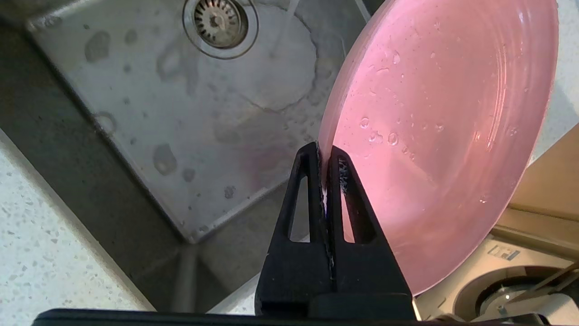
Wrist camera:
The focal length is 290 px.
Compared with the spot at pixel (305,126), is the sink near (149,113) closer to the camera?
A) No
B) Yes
B
